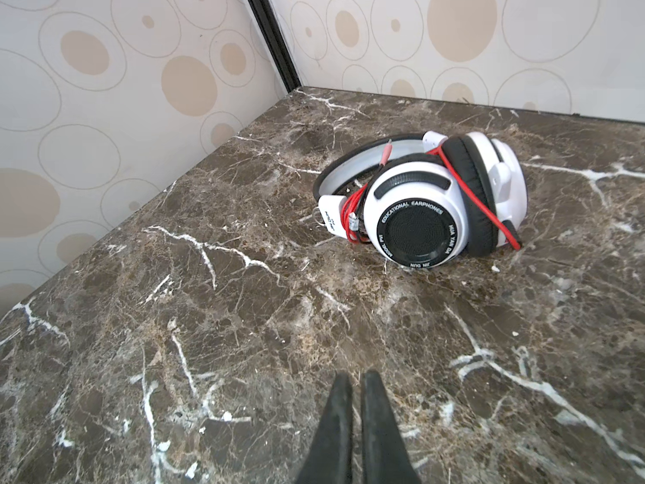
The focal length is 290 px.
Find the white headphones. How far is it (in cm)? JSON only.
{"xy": [440, 202], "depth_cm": 22.5}
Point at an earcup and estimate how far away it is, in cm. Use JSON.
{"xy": [460, 150], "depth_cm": 23.3}
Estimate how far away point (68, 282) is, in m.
0.442
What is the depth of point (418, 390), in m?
0.221
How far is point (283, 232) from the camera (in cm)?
37.9
